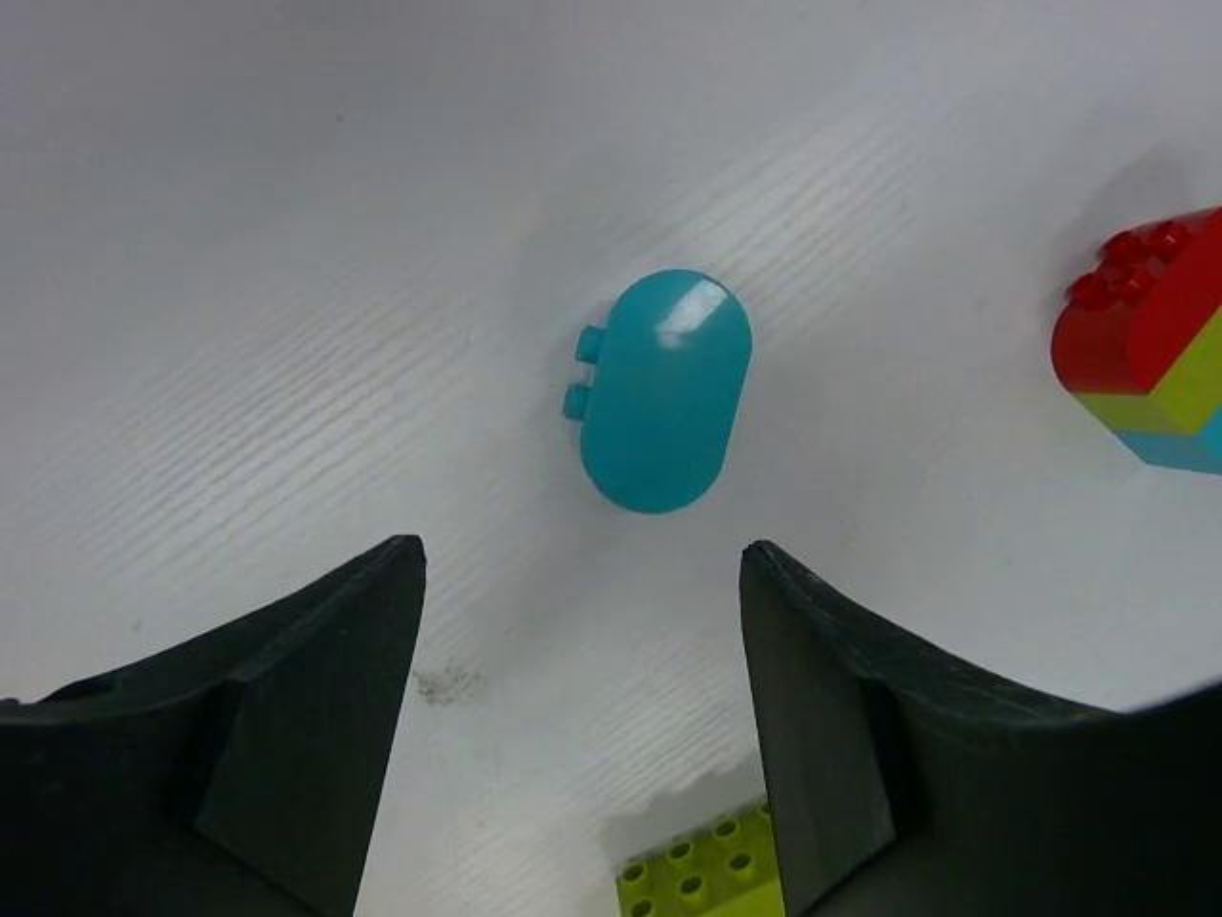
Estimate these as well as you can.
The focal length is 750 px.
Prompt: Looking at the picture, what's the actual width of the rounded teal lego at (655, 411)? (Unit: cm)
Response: Approx. 4 cm.

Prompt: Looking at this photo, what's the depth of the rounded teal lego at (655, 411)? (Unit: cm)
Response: Approx. 19 cm.

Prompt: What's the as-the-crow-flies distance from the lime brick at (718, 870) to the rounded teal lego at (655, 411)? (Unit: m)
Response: Approx. 0.14 m.

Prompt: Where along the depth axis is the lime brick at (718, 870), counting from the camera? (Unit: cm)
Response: Approx. 22 cm.

